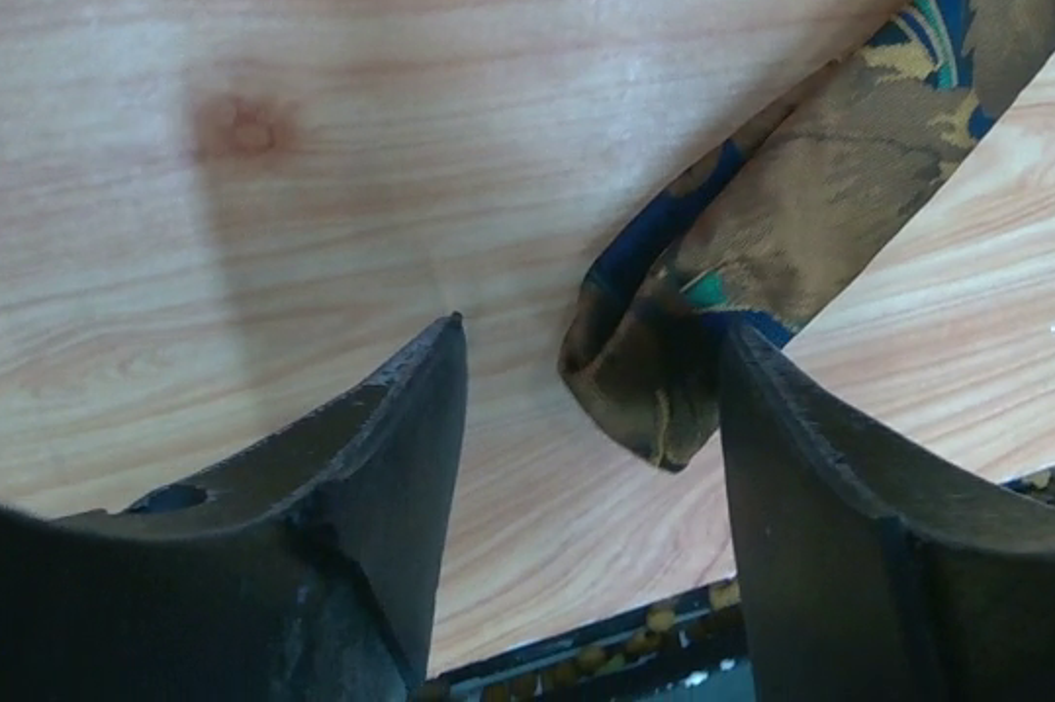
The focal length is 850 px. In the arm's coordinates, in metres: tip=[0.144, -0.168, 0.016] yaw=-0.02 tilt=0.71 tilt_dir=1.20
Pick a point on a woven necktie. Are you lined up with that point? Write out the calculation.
Woven necktie: pixel (754, 237)
Where the gripper would land if it went straight down: (592, 339)
Error right in the image ≈ 0.026 m
Error up in the image ≈ 0.019 m
Image right, in the arm's axes = (cos(yaw), sin(yaw)) = (cos(-0.02), sin(-0.02)) = (1.000, -0.020)
Image up, in the arm's axes = (-sin(yaw), cos(yaw)) = (0.020, 1.000)
Move = error right · image right + error up · image up = 0.026 · (1.000, -0.020) + 0.019 · (0.020, 1.000) = (0.026, 0.018) m
New position = tip + move = (0.144, -0.168) + (0.026, 0.018) = (0.170, -0.150) m
Length of the move = √(0.026² + 0.018²) = 0.032 m
Lined up (within 0.02 m)? 0.032 ≥ 0.02, so no
